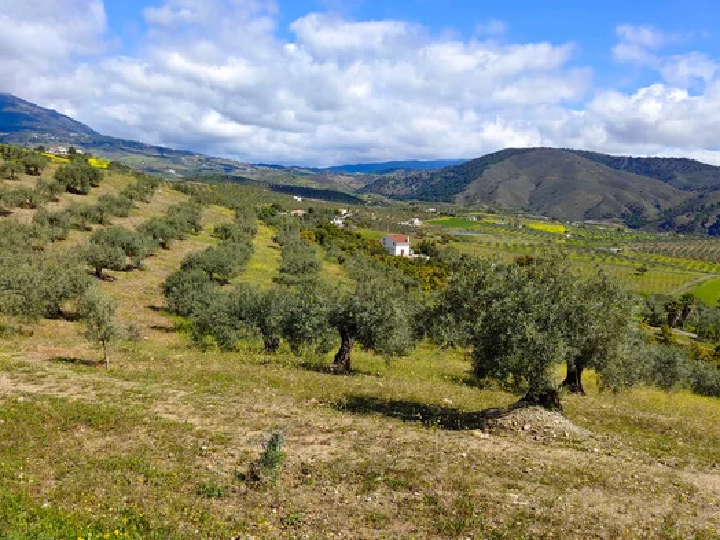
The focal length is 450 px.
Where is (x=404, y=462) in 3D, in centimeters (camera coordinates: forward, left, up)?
(1576, -155, -668)

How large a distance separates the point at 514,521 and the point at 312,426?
357 inches

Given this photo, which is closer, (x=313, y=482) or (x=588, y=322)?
(x=313, y=482)

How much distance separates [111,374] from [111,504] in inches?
610

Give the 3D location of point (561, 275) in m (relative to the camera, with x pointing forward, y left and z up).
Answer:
(21.88, -9.64, -0.27)

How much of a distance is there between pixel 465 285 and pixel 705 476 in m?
11.8

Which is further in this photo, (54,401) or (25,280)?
(25,280)

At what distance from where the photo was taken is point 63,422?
17.6 meters

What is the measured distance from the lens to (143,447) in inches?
631

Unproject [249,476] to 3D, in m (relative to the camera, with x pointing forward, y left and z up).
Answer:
(14.09, 3.45, -6.43)

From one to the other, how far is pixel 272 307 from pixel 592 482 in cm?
2909

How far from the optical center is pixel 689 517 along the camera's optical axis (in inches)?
535

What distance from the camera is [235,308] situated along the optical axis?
134 ft

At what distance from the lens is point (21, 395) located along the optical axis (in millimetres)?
20097

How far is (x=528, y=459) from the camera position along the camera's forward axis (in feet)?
55.6

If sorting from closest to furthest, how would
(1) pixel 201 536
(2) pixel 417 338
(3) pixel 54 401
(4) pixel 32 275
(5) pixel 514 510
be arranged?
(1) pixel 201 536 → (5) pixel 514 510 → (3) pixel 54 401 → (2) pixel 417 338 → (4) pixel 32 275

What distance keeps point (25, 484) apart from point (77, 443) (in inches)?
131

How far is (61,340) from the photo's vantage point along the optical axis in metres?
34.9

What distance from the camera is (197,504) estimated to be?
12531 millimetres

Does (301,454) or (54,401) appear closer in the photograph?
(301,454)

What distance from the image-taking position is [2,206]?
75288 mm

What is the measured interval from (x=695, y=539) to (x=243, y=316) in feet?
113

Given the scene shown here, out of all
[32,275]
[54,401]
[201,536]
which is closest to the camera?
[201,536]
